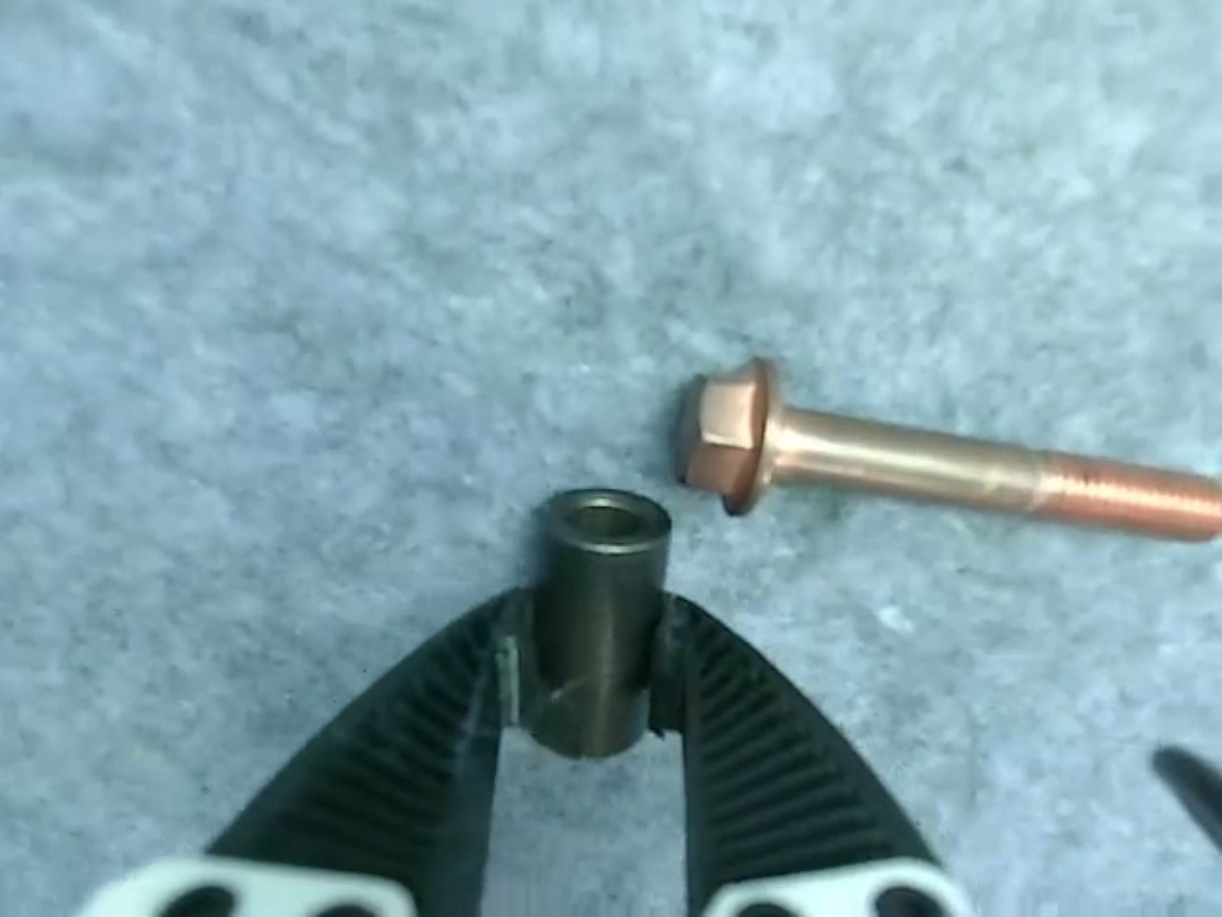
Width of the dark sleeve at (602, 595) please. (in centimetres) 1.6
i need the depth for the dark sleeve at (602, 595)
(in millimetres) 107
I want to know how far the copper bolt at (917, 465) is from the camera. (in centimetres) 11.0
